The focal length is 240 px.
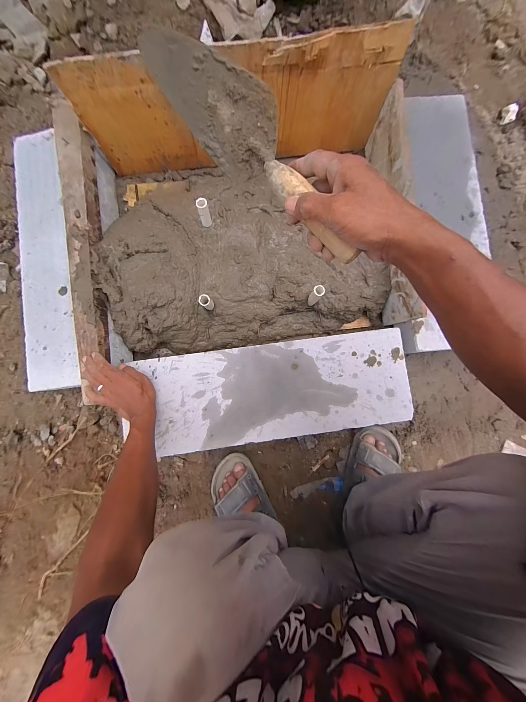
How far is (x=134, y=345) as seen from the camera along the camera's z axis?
1.735 feet

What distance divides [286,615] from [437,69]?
118.5 centimetres

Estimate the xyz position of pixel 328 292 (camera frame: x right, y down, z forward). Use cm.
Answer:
(15.2, -13.6, 56.5)

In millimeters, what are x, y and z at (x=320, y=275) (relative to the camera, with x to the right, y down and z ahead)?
(132, -176, 562)

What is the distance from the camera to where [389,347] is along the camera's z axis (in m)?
0.518

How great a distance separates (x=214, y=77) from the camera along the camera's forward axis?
9.65 inches

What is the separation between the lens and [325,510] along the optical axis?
570 mm

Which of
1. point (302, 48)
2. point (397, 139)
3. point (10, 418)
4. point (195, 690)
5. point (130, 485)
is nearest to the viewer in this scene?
point (195, 690)

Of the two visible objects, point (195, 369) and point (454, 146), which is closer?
point (195, 369)

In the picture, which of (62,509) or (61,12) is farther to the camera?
(61,12)

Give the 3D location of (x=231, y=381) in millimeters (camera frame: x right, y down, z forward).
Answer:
(-65, 62, 501)

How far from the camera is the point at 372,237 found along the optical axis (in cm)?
20.9

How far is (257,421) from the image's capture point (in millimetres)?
496

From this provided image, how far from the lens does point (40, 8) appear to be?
712 mm

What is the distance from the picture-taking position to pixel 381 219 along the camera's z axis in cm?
19.9

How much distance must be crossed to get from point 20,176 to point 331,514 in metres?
1.081

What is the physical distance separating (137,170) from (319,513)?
96.1 cm

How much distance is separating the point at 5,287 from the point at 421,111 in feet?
3.598

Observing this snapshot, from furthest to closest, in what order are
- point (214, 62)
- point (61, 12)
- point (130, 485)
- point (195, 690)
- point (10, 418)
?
point (61, 12) → point (10, 418) → point (130, 485) → point (214, 62) → point (195, 690)

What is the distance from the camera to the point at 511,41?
0.660 metres

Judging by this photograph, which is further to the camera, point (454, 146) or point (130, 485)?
point (454, 146)

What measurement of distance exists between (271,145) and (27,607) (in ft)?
3.113

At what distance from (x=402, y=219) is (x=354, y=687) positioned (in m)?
0.333
